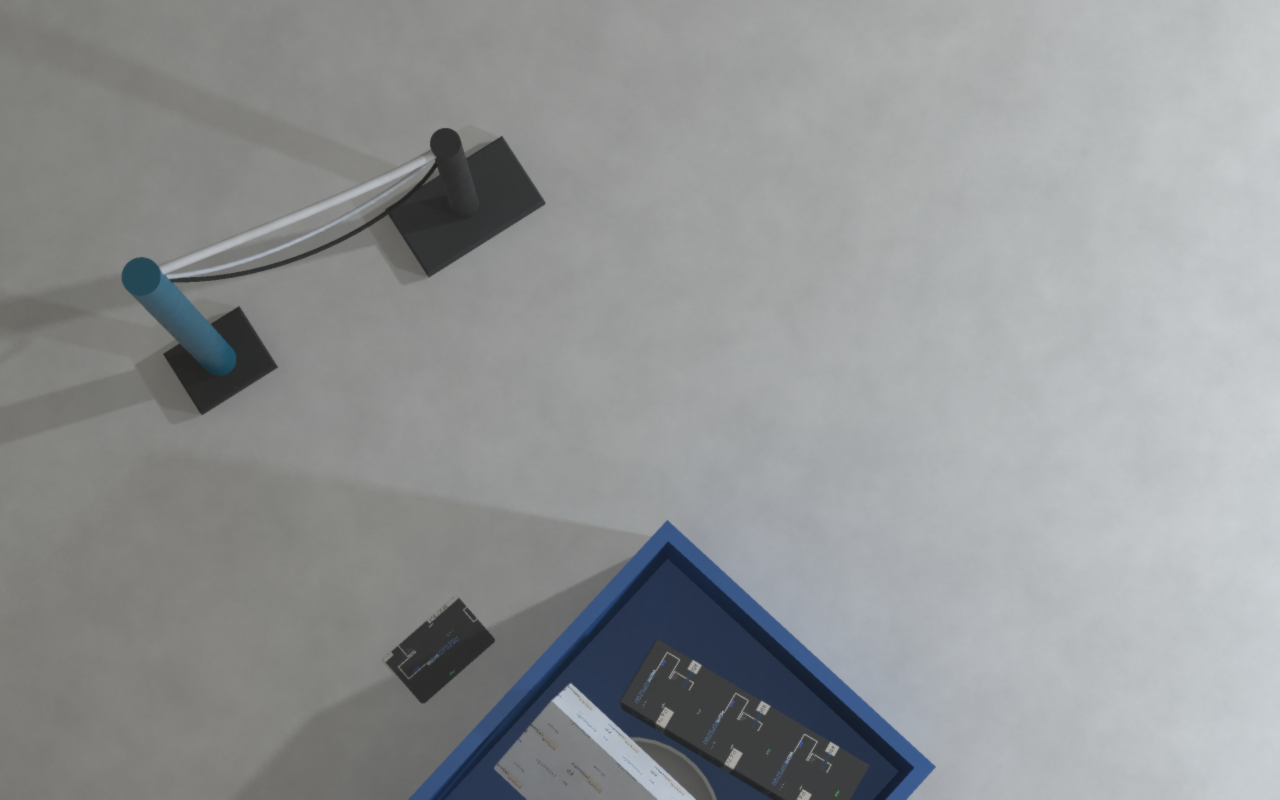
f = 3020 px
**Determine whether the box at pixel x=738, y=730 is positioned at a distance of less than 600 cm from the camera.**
Yep.

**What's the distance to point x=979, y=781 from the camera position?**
264 cm.

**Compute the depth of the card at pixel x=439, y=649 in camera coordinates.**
266 cm.

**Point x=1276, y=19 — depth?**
273 cm.

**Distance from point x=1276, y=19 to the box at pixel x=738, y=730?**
83 cm.

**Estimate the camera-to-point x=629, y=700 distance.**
248 cm.

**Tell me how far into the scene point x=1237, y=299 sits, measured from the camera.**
270 cm.

